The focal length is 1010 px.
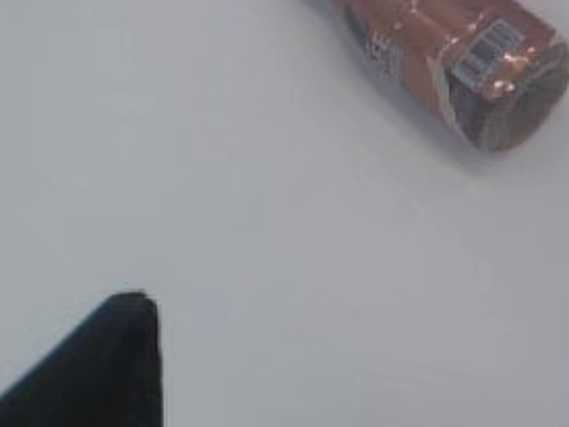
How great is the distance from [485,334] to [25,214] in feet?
0.61

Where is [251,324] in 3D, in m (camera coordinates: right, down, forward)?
(-0.012, 0.041, 0.389)

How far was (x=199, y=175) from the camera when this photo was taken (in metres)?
0.43

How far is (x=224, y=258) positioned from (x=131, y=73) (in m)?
0.10

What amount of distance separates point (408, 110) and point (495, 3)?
0.07 metres

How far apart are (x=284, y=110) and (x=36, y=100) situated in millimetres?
108

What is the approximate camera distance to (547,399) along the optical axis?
0.37 metres

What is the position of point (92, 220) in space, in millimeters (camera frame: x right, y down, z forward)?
(-76, 2, 416)

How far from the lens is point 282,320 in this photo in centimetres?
39.0

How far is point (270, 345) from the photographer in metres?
0.39

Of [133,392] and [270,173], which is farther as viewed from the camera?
[270,173]

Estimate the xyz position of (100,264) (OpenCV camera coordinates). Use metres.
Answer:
(-0.071, 0.019, 0.405)

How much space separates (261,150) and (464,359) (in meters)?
0.12

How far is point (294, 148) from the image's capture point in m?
0.43

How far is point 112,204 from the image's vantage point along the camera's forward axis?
0.42 metres

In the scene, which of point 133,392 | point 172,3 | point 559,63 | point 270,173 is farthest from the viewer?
point 172,3

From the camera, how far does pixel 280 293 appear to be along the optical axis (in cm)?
39.6

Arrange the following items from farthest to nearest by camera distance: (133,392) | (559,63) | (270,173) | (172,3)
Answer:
(172,3)
(270,173)
(559,63)
(133,392)

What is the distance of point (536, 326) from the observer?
384 mm

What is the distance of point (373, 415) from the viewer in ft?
1.21

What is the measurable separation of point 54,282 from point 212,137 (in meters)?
0.09

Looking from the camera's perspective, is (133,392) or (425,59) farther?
(425,59)

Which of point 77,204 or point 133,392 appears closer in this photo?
point 133,392
